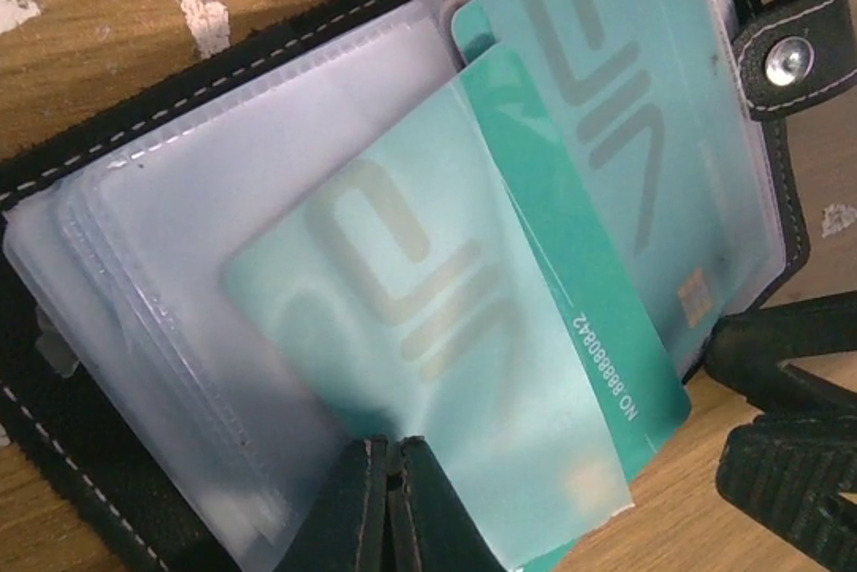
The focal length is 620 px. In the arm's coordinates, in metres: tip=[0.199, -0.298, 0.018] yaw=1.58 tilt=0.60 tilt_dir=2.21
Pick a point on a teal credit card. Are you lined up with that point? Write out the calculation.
Teal credit card: pixel (609, 21)
Going straight down, the gripper lands at: (357, 455)
Gap right in the picture ≈ 0.042 m
Gap up in the picture ≈ 0.072 m
Picture right, in the arm's axes = (cos(yaw), sin(yaw)) = (cos(1.58), sin(1.58)) = (-0.009, 1.000)
Picture up, in the arm's axes = (-sin(yaw), cos(yaw)) = (-1.000, -0.009)
Move = gap right × picture right + gap up × picture up = 0.042 × (-0.009, 1.000) + 0.072 × (-1.000, -0.009) = (-0.072, 0.041) m
New position = tip + move = (0.199, -0.298) + (-0.072, 0.041) = (0.127, -0.257) m
Length of the move = √((-0.072)² + 0.041²) = 0.083 m
Lined up (within 0.02 m)? 0.083 ≥ 0.02, so no
